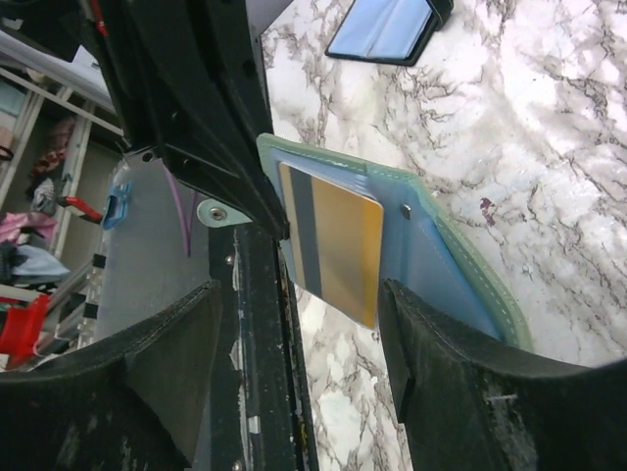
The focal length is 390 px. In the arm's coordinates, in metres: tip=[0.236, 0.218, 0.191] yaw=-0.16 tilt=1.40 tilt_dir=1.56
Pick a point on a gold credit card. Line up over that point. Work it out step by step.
Gold credit card: at (336, 223)
Spot straight below the gripper: (470, 353)
Offset right in the picture ≈ 0.006 m (as if seen from straight overhead; perspective puts the point's pixel left of the landing spot)
Offset up in the picture ≈ 0.033 m
Picture right, in the arm's axes = (cos(yaw), sin(yaw)) = (cos(-0.16), sin(-0.16)) = (0.987, -0.159)
Picture up, in the arm's axes = (-sin(yaw), cos(yaw)) = (0.159, 0.987)
Move = offset right × picture right + offset up × picture up = 0.006 × (0.987, -0.159) + 0.033 × (0.159, 0.987) = (0.011, 0.032) m
Goal = tip + move = (0.236, 0.218) + (0.011, 0.032) = (0.247, 0.250) m
Distance to move = √(0.011² + 0.032²) = 0.034 m
Lined up before the move (within 0.02 m)? 0.034 ≥ 0.02, so no
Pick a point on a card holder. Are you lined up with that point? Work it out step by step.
Card holder: at (384, 31)
Spot straight below the gripper: (470, 353)
Offset right in the picture ≈ -0.024 m
Offset up in the picture ≈ 0.359 m
Picture right, in the arm's axes = (cos(yaw), sin(yaw)) = (cos(-0.16), sin(-0.16)) = (0.987, -0.159)
Picture up, in the arm's axes = (-sin(yaw), cos(yaw)) = (0.159, 0.987)
Move = offset right × picture right + offset up × picture up = -0.024 × (0.987, -0.159) + 0.359 × (0.159, 0.987) = (0.033, 0.358) m
Goal = tip + move = (0.236, 0.218) + (0.033, 0.358) = (0.269, 0.576) m
Distance to move = √(0.033² + 0.358²) = 0.360 m
Lined up (within 0.02 m)? 0.360 ≥ 0.02, so no
